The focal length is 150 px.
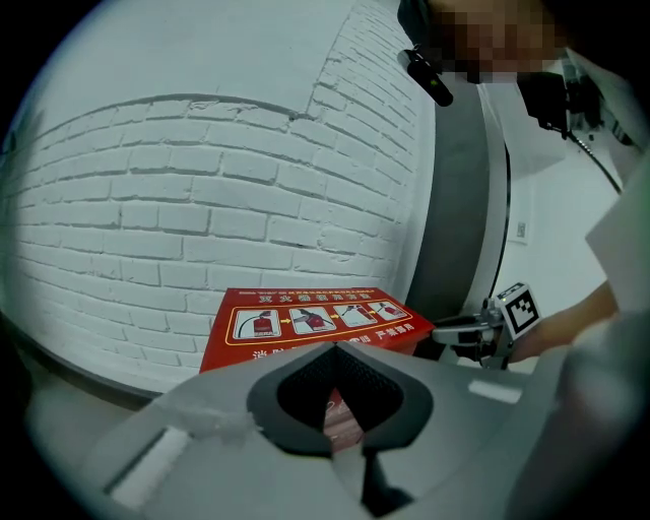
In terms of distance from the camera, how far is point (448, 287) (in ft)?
1.211

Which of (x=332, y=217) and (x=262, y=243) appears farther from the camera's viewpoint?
(x=332, y=217)

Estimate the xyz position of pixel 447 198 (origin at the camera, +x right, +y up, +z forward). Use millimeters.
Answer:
(374, 188, 380)

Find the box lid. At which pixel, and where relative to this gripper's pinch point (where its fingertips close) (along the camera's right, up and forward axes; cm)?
[304, 320], offset (-3.3, -1.8, 6.3)

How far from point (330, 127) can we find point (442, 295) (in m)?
0.544

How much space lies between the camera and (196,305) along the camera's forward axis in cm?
28.5

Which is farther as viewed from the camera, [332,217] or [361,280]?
[361,280]

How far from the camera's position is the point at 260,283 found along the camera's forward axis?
333mm

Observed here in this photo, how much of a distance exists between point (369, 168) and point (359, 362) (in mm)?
429

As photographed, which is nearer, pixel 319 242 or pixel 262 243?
pixel 262 243

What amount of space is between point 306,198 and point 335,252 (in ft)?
0.487

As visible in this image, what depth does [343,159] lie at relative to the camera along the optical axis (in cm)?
33.5

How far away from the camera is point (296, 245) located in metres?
0.344

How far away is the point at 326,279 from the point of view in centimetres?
39.3

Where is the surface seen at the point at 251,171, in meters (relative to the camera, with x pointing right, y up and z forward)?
(-0.151, 0.181, 0.270)

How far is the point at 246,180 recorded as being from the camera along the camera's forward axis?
0.889 ft

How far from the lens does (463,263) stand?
1.103ft

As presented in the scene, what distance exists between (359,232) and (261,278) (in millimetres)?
269
